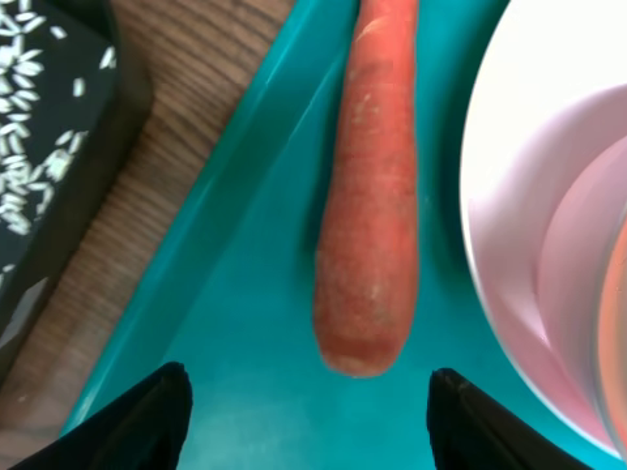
> The carrot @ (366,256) is how far from the camera? Round it.
about 11 centimetres
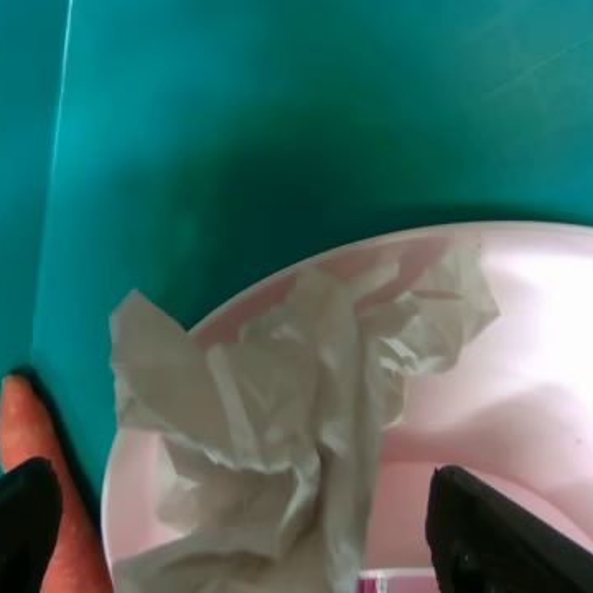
> The orange carrot is how far from the camera? Round it.
about 15 centimetres
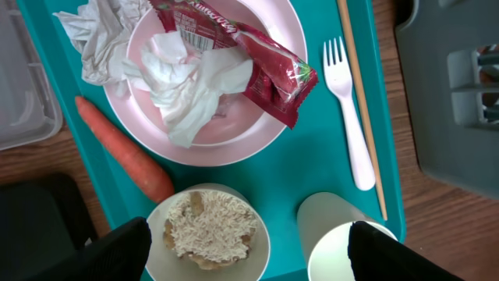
> The pink plate @ (236,136) is how far from the camera? Round it.
about 21 centimetres
